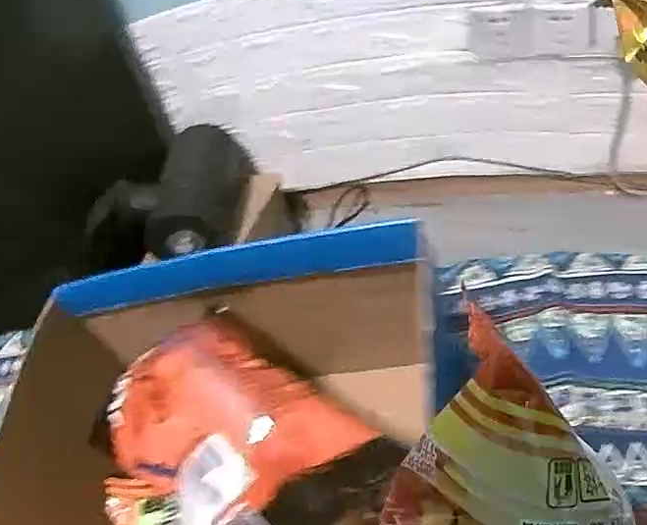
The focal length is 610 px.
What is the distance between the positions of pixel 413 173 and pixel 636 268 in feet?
2.259

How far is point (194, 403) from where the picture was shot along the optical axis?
212 millimetres

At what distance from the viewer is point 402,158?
0.981 meters

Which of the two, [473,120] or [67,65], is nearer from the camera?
[67,65]

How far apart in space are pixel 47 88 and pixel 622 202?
87.5 centimetres

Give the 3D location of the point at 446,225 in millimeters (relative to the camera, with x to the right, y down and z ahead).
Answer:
(194, -61, 957)

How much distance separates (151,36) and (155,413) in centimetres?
79.6

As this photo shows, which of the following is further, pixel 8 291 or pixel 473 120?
pixel 473 120

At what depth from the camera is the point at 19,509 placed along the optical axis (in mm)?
273

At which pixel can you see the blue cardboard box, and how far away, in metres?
[241, 269], 0.304 metres

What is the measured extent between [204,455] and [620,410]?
0.212 metres

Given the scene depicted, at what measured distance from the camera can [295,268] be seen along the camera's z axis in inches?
11.71

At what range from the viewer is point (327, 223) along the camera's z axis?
1037 mm

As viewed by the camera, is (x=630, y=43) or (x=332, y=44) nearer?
(x=630, y=43)

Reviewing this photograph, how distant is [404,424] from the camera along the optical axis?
0.322m

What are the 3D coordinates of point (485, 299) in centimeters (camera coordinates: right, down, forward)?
(9.6, 2.2, 35.1)

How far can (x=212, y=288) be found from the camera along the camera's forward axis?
318mm

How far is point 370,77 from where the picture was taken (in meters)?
0.881
